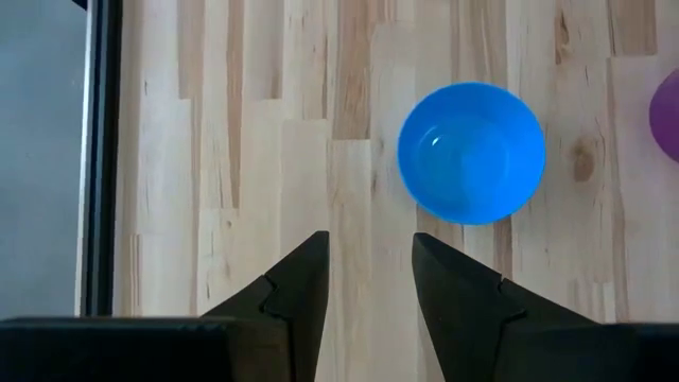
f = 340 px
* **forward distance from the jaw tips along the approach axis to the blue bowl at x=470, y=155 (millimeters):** 224
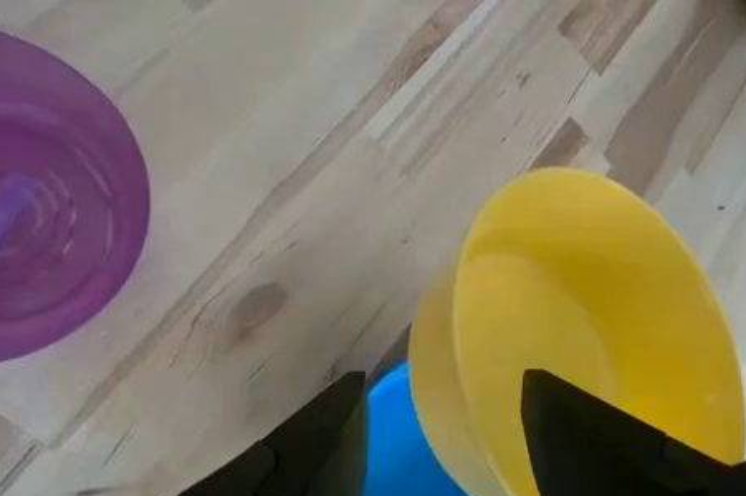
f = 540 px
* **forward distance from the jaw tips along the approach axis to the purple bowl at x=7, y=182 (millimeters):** 131
